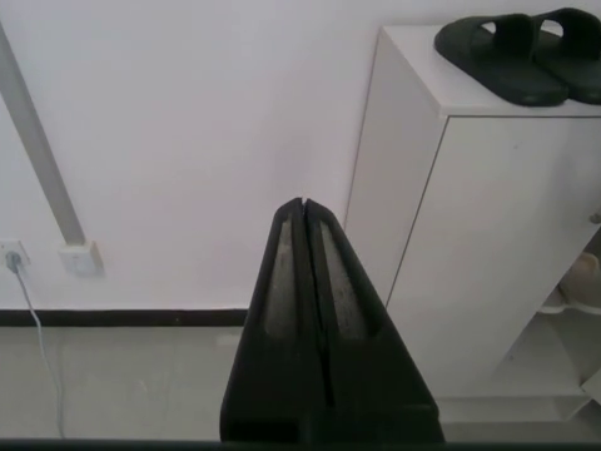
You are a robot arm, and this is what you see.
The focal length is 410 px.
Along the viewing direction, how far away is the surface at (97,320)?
780 mm

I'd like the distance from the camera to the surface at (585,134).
352 mm

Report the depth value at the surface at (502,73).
342 mm

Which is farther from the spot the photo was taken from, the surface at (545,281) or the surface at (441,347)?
the surface at (441,347)

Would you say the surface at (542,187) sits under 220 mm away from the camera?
no

